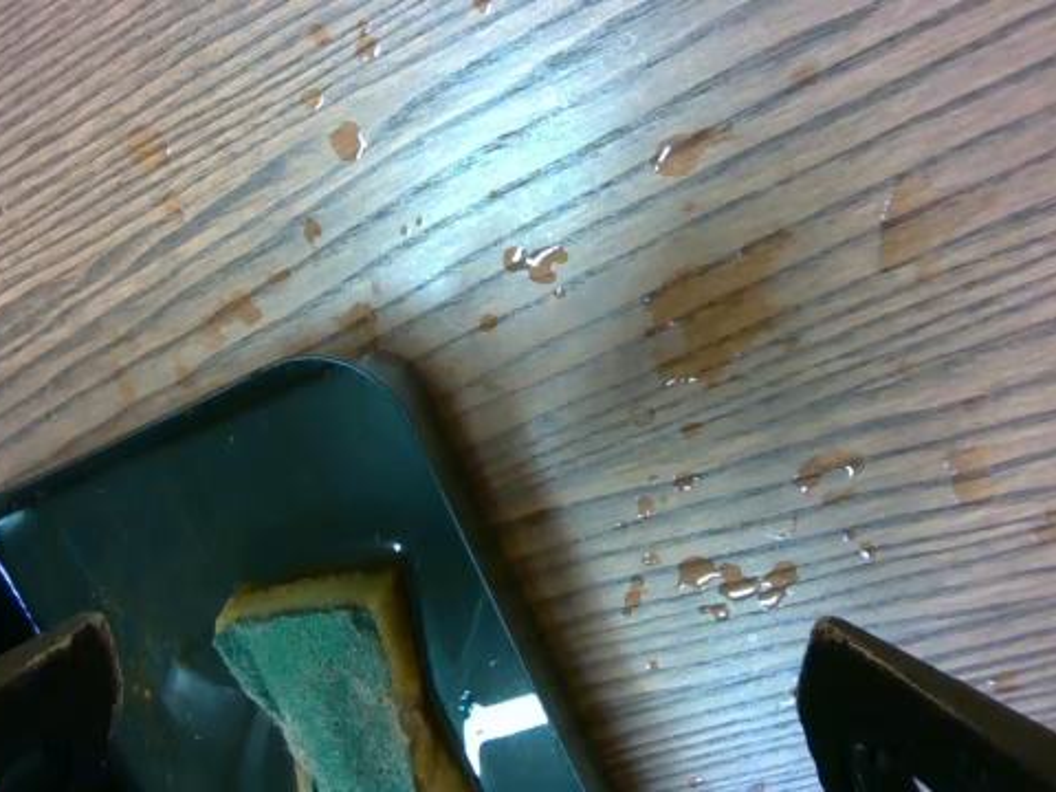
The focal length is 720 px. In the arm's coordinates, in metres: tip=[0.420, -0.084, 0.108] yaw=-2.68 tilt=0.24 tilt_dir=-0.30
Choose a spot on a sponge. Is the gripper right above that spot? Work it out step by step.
Sponge: pixel (320, 683)
Going straight down, the gripper lands at: (527, 413)
Gap right in the picture ≈ -0.054 m
Gap up in the picture ≈ -0.076 m
Picture right, in the arm's axes = (cos(yaw), sin(yaw)) = (cos(-2.68), sin(-2.68)) = (-0.895, -0.445)
Picture up, in the arm's axes = (-sin(yaw), cos(yaw)) = (0.445, -0.895)
Move = gap right × picture right + gap up × picture up = -0.054 × (-0.895, -0.445) + (-0.076) × (0.445, -0.895) = (0.015, 0.092) m
Target = tip + move = (0.420, -0.084) + (0.015, 0.092) = (0.435, 0.008) m
Length of the move = √(0.015² + 0.092²) = 0.093 m
Lined up (within 0.02 m)? 0.093 ≥ 0.02, so no
